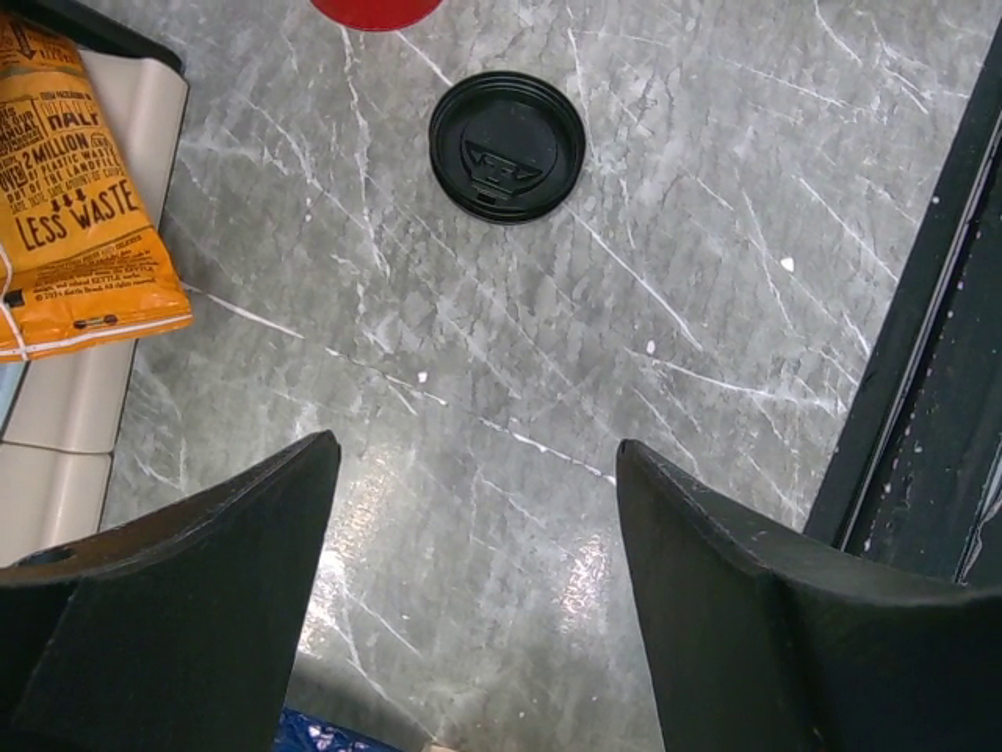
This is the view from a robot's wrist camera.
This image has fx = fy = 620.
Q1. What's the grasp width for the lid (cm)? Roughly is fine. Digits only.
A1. 9

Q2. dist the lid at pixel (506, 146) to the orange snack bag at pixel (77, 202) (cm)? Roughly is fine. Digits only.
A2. 24

